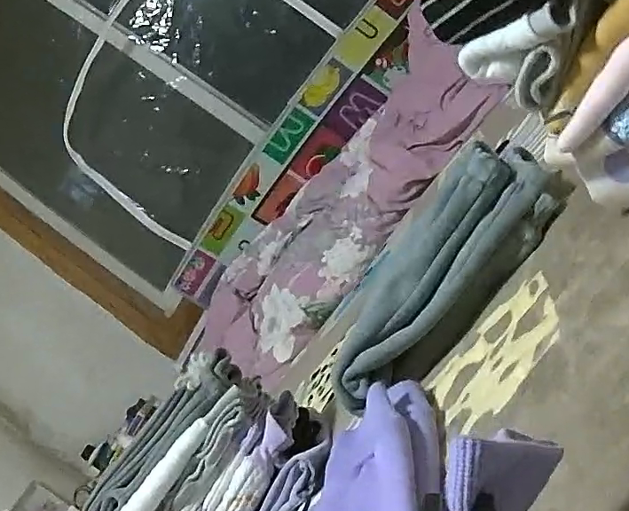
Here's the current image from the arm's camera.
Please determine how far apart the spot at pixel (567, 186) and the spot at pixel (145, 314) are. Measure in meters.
1.84 m
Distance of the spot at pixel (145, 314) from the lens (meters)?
2.16 m
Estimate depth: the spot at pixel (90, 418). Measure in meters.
2.32 m
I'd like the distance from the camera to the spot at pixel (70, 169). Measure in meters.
2.08 m
